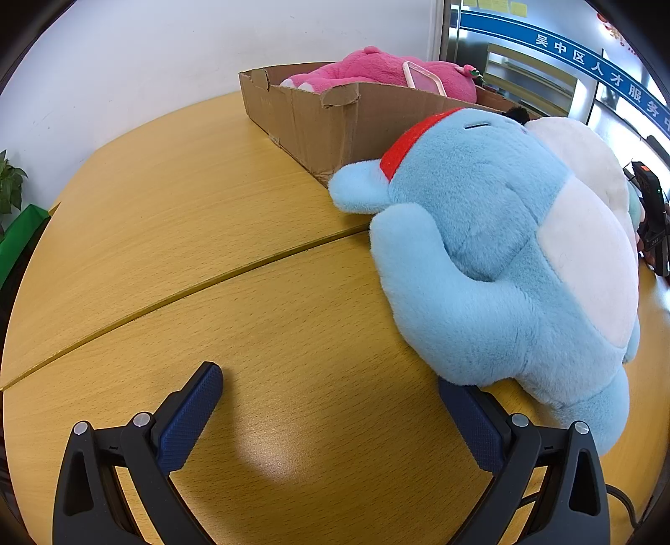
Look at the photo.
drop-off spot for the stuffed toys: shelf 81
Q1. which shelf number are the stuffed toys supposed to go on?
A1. they go on shelf 81.

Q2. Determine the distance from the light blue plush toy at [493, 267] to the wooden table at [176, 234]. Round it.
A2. Straight line: 21 centimeters.

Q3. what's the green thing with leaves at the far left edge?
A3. a plant

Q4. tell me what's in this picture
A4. a robot gripper is over a wooden table with a light blue plush toy on it and a cardboard box holding a pink plush behind.

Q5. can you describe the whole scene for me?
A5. a wooden table with a seam across it fills most of the view, with two dark gripper fingers at the bottom. a light blue and white stuffed toy with a bit of red on its head is on the right, near a cardboard box with something pink and plush in it. behind that there's a white wall, some green leaves at the left edge and a blue strip with white chinese writing at the top right.

